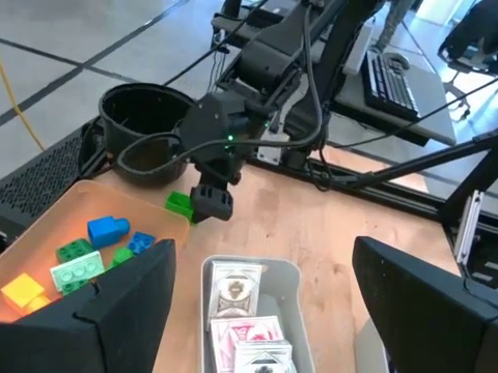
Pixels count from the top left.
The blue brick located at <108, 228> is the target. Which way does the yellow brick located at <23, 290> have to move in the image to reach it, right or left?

Right.

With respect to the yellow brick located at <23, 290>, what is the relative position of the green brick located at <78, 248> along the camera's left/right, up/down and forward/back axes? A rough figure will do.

3 cm right; 4 cm up; 7 cm forward.

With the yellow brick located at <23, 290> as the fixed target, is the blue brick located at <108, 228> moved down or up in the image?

Down.

